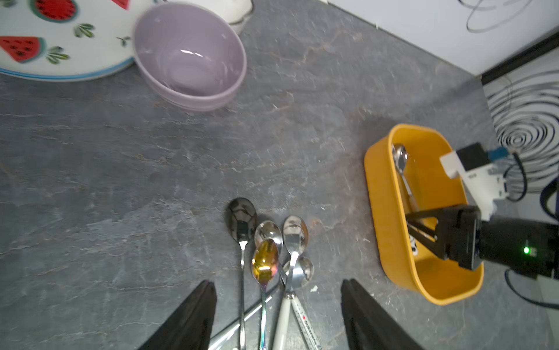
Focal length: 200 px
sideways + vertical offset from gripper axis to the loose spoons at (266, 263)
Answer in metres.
Left: 0.014 m, down: 0.103 m.

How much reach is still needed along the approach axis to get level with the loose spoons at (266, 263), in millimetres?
Around 102 mm.

